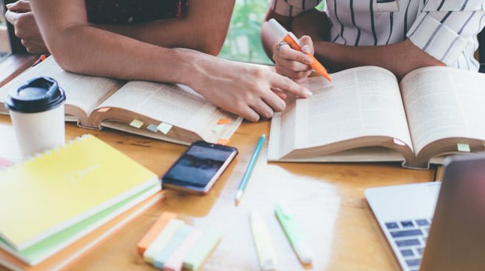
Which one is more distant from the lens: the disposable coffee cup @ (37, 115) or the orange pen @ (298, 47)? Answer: The orange pen
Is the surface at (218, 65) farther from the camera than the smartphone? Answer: Yes
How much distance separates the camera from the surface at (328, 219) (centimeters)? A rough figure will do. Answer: Approximately 104 centimeters
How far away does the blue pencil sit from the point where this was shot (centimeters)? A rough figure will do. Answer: Approximately 112 centimeters
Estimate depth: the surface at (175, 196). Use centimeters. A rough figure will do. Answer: Approximately 108 centimeters
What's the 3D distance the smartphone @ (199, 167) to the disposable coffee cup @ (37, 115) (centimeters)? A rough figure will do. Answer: Approximately 23 centimeters
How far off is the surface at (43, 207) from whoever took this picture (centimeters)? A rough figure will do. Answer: Approximately 97 centimeters
